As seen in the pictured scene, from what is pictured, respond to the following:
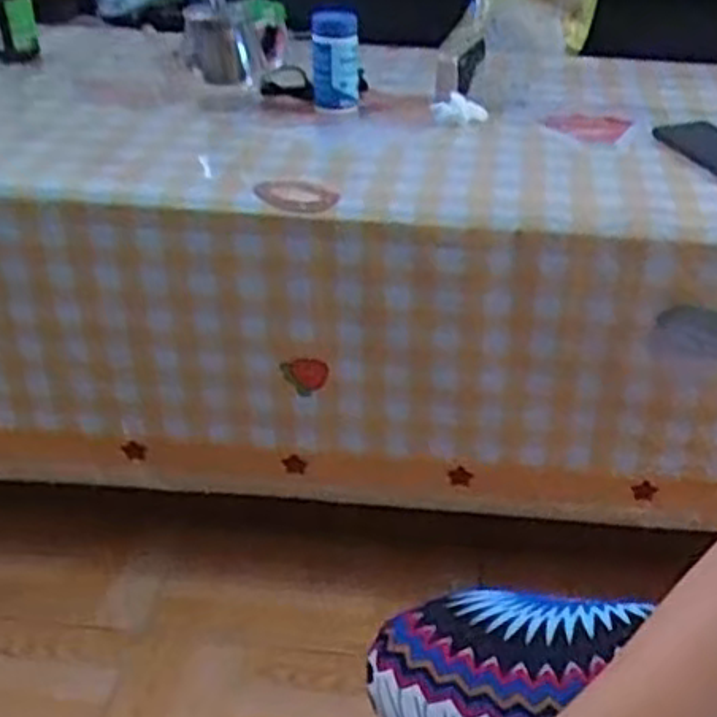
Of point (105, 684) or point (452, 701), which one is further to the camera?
point (105, 684)

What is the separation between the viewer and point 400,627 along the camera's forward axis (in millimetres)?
628

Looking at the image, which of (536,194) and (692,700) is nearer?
(692,700)

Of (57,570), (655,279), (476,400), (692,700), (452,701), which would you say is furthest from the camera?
(57,570)

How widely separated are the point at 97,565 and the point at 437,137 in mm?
646

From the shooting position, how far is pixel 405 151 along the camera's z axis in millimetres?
1022

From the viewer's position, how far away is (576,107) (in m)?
1.14

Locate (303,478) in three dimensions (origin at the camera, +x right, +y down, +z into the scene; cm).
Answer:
(-6.2, 13.6, 109.9)

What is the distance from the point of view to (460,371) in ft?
3.29

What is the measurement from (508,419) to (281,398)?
24.4 centimetres

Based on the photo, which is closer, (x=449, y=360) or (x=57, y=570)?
(x=449, y=360)

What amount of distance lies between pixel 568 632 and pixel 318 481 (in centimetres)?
55.5

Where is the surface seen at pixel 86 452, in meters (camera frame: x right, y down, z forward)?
(-0.309, 0.108, 1.117)

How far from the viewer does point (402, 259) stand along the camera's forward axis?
92.5 cm

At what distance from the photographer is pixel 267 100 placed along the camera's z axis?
1.15 m

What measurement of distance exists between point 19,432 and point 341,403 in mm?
374

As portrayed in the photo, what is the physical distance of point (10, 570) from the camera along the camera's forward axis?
1.20 meters

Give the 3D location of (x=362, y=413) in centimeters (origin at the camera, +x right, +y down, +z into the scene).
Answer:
(0.5, 6.0, 105.0)

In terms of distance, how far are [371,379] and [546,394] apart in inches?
7.27

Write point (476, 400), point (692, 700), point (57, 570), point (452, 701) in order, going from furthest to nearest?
point (57, 570)
point (476, 400)
point (452, 701)
point (692, 700)

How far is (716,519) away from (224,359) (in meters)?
0.56

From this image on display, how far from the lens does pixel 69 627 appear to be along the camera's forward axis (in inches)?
44.62

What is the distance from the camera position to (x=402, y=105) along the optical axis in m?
1.21
